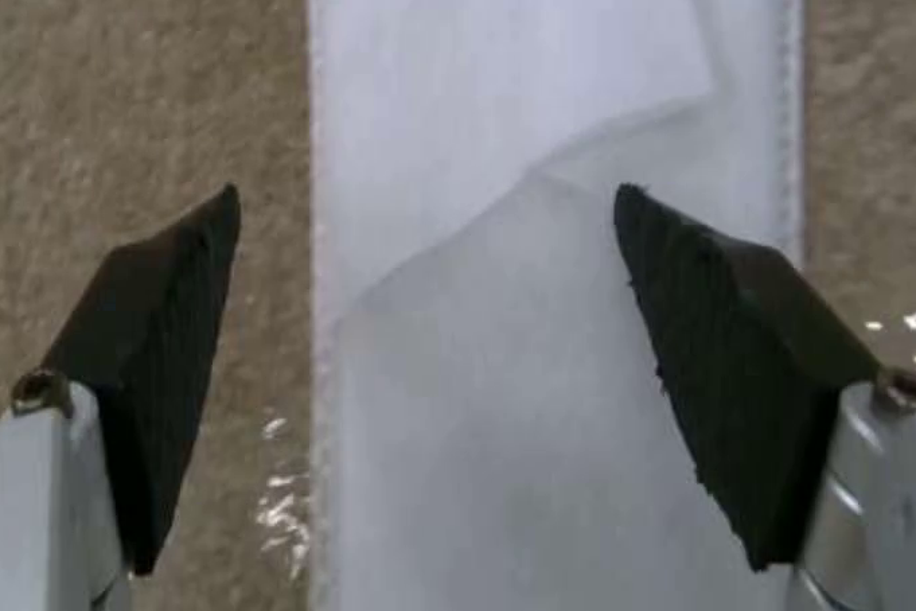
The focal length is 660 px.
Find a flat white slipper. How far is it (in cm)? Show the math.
Pixel: (548, 89)
Edge pixels: (312, 205), (802, 205)
Apparent span = 802 − 312 = 490 px
Actual span ≈ 10.5 cm
Distance = focal length × actual span ÷ apparent span = 660 × 10.5 ÷ 490 = 14.1 cm
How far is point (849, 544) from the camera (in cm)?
7.4
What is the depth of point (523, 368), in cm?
13.6
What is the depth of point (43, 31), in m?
0.186
